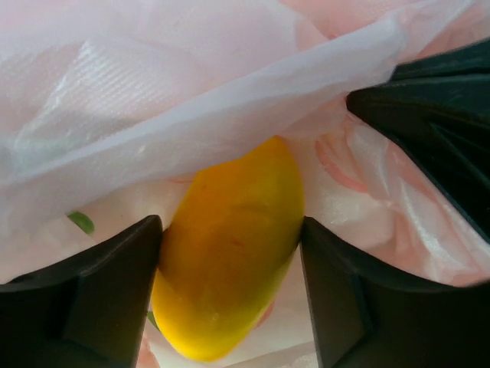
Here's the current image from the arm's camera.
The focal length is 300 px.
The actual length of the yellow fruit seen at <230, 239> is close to 4.1 inches.
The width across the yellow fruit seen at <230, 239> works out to 2.1 inches.
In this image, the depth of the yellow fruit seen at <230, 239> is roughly 4.7 inches.
